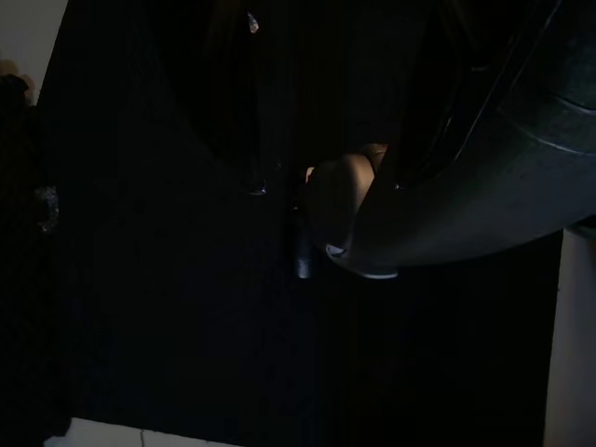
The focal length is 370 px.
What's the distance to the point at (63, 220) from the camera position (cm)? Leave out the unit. 57.2
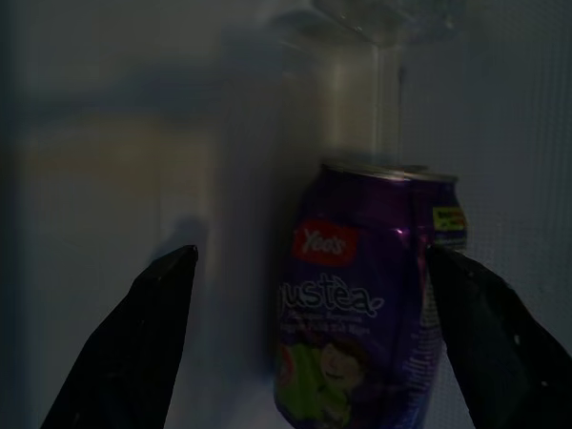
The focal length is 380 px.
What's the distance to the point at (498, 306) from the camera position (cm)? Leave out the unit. 7.7
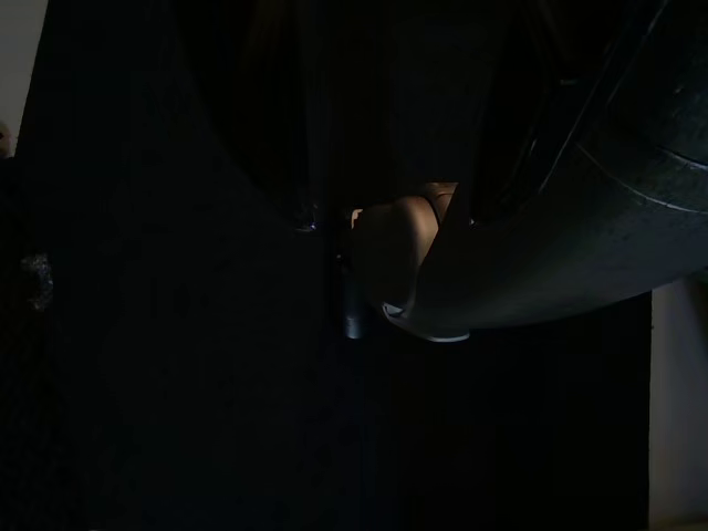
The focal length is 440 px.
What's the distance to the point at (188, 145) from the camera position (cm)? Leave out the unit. 60.8
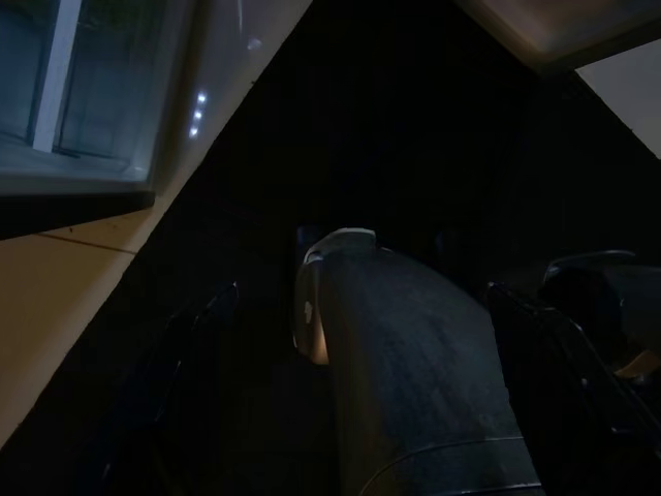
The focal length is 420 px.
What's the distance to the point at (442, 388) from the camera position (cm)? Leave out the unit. 11.8
